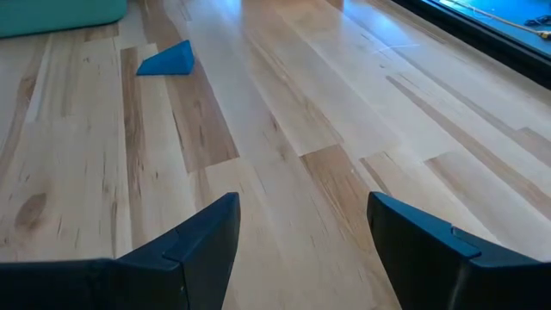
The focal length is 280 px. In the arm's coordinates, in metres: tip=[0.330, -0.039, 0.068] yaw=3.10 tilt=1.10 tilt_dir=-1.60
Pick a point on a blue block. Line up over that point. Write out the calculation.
Blue block: at (173, 61)
Where the gripper would land: (301, 276)
Error right in the picture ≈ -0.130 m
Error up in the picture ≈ 0.221 m
Picture right, in the arm's axes = (cos(yaw), sin(yaw)) = (cos(3.10), sin(3.10)) = (-0.999, 0.042)
Picture up, in the arm's axes = (-sin(yaw), cos(yaw)) = (-0.042, -0.999)
Move = error right * picture right + error up * picture up = -0.130 * (-0.999, 0.042) + 0.221 * (-0.042, -0.999) = (0.121, -0.226) m
New position = tip + move = (0.330, -0.039) + (0.121, -0.226) = (0.451, -0.265) m
Distance to move = sqrt(0.121^2 + (-0.226)^2) = 0.256 m
Lined up before moving (within 0.02 m)? 0.256 >= 0.02, so no
